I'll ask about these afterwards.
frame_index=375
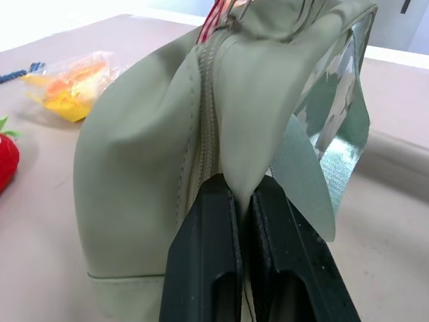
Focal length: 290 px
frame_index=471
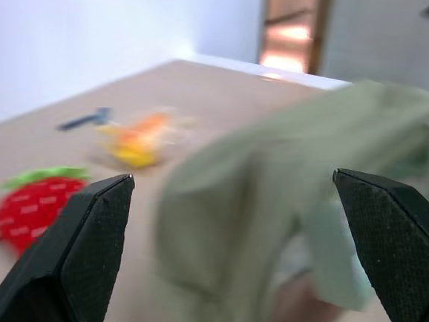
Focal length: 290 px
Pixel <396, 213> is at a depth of 7 cm.
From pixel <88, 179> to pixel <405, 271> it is 39 cm.
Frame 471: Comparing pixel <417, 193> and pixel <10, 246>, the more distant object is pixel <10, 246>.
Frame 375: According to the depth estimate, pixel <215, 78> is 9 cm from the camera.
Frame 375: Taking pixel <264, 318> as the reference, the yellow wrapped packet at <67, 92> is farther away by 26 cm.
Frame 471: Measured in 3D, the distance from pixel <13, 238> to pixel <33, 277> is 27 cm.
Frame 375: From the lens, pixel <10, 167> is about 26 cm away.
